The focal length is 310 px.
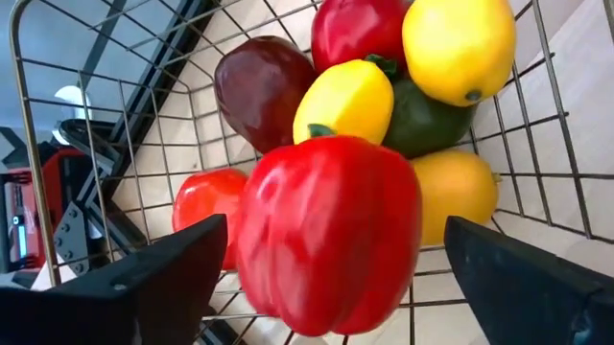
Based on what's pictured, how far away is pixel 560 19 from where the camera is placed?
19.9 centimetres

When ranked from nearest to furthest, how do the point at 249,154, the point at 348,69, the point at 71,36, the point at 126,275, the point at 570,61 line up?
the point at 126,275 → the point at 348,69 → the point at 570,61 → the point at 249,154 → the point at 71,36

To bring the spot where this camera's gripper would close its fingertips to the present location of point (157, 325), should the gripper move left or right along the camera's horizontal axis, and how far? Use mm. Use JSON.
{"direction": "left", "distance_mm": 43}

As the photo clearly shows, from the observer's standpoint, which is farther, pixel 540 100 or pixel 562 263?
pixel 540 100

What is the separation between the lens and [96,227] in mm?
304

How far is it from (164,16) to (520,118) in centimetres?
31.5

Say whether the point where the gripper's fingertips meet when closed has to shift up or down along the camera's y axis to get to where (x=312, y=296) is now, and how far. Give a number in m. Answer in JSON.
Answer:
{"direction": "down", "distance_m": 0.020}

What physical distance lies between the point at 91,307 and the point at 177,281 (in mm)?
26

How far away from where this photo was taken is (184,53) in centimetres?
28.8

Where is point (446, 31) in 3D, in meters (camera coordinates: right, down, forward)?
(0.060, -0.064, 0.136)

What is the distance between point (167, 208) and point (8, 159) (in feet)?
3.734

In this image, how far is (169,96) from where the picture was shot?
11.80 inches

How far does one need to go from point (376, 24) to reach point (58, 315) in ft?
0.587

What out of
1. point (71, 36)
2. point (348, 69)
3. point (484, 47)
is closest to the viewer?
point (484, 47)

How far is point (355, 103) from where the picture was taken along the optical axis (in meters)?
0.158

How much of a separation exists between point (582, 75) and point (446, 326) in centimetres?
19.4

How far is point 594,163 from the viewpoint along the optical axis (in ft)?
0.644

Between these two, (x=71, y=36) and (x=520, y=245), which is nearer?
(x=520, y=245)

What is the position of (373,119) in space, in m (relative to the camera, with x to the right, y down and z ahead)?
(0.033, -0.029, 0.160)

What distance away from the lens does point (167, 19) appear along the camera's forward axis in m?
0.293

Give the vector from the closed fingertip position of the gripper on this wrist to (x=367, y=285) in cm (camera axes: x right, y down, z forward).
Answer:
(1.1, 2.0, 0.0)

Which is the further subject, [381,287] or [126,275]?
[381,287]

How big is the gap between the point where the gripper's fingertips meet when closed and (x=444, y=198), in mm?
89

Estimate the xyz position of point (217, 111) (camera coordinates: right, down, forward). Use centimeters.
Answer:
(-8.4, -5.9, 28.3)

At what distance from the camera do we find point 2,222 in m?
0.982

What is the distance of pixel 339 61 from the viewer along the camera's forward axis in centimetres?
18.0

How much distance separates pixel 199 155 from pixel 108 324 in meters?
0.252
